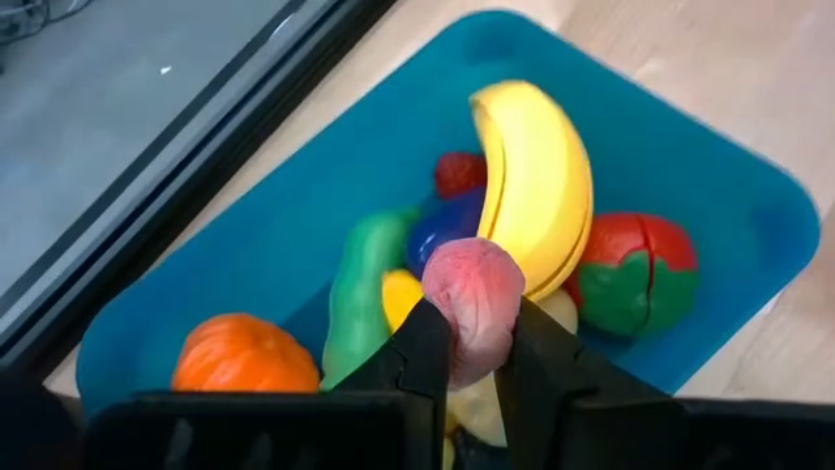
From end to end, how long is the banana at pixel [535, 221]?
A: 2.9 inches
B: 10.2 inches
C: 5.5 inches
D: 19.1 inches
A
